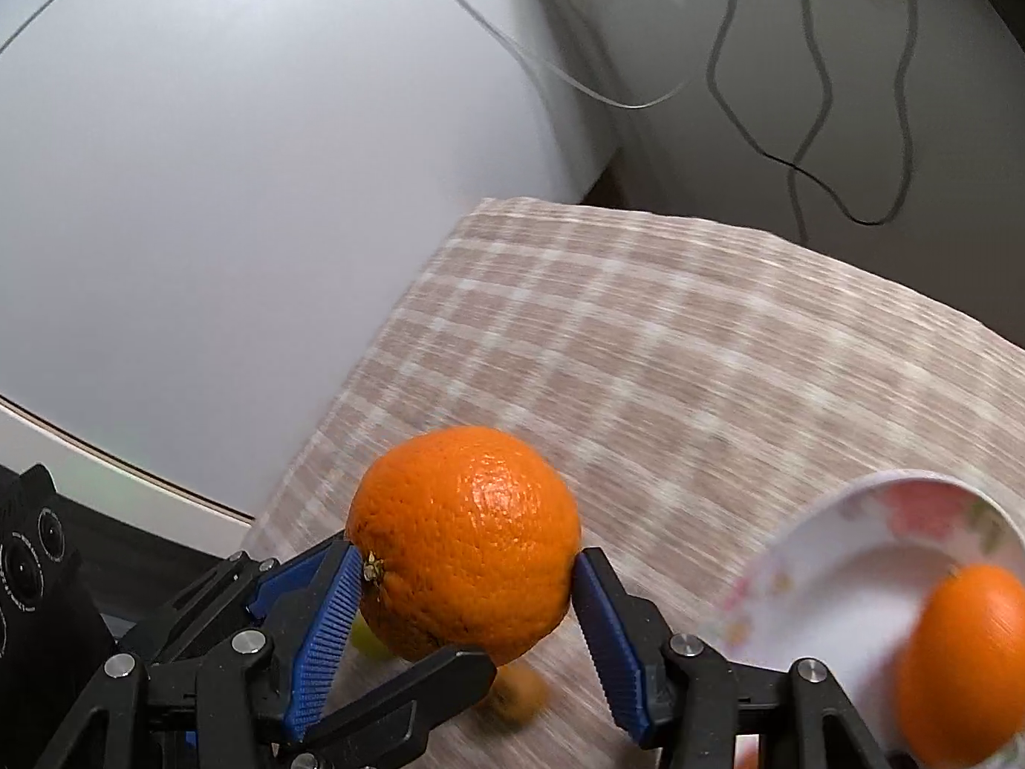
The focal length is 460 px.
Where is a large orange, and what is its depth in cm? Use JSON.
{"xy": [465, 533], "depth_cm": 10.7}
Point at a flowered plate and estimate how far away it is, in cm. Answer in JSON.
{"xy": [840, 587], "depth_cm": 12.3}
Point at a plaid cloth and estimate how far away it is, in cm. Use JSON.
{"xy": [704, 376], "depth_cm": 20.4}
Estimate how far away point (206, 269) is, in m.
0.265
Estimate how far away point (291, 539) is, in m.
0.307
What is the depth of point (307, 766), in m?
0.074
